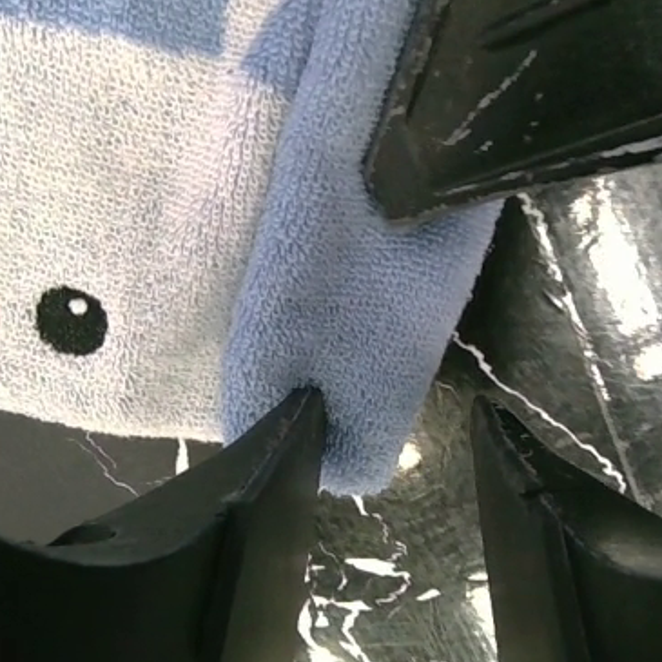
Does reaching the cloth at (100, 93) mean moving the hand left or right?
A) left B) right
A) left
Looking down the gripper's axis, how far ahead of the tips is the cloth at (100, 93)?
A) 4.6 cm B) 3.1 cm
B) 3.1 cm
